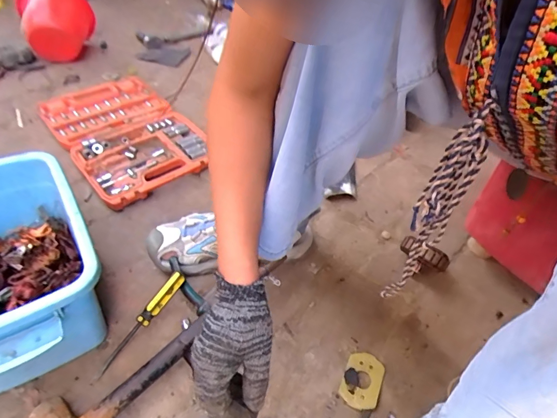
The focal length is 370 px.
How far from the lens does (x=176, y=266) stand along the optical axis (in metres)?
0.562

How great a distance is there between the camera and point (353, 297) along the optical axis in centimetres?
60.2

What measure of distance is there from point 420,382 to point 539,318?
326mm

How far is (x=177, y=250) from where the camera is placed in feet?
1.861

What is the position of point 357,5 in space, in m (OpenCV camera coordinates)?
(0.058, -0.151, 0.274)

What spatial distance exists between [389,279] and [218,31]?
2.938ft

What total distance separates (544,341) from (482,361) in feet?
0.328

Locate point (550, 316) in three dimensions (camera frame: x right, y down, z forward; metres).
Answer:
(0.157, 0.062, 0.213)

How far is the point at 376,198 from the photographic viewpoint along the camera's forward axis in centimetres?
75.8

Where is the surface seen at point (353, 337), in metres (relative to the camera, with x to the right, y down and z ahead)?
(0.113, 0.191, 0.552)

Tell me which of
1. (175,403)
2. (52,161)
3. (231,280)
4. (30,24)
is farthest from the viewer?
(30,24)

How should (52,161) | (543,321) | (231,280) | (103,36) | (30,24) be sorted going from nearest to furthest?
1. (543,321)
2. (231,280)
3. (52,161)
4. (30,24)
5. (103,36)

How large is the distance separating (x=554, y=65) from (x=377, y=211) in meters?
0.567

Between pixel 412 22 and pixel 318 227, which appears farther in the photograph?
pixel 318 227

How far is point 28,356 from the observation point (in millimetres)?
366

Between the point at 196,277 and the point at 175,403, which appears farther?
the point at 196,277

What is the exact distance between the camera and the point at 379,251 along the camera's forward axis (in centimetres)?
66.8

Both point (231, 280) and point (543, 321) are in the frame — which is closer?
point (543, 321)

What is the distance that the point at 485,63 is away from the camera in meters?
0.223

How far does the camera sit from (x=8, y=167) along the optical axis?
52.6cm

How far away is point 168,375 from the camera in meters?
0.481

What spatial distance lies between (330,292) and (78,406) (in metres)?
0.374

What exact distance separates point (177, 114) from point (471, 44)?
736 mm
